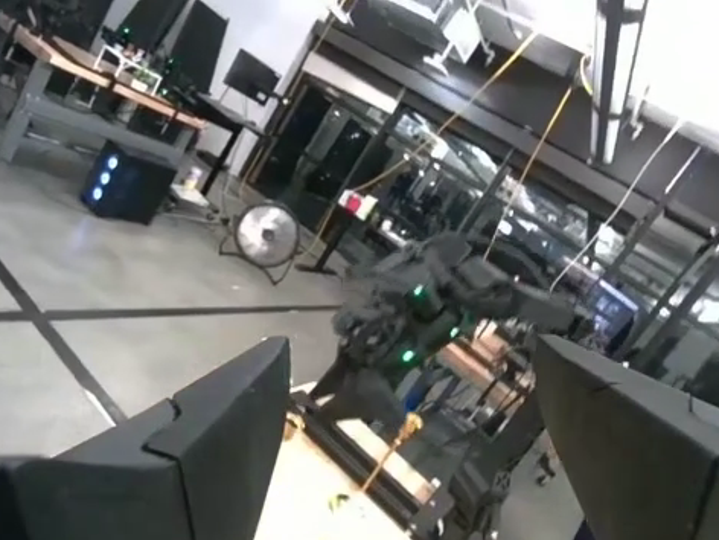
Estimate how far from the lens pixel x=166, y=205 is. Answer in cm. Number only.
436.6
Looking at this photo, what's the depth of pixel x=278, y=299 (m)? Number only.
4.010
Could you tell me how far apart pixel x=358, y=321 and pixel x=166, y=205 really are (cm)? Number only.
419.9
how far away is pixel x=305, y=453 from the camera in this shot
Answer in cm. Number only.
88.3
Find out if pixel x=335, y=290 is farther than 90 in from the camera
Yes.
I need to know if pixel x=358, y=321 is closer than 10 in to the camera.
No.
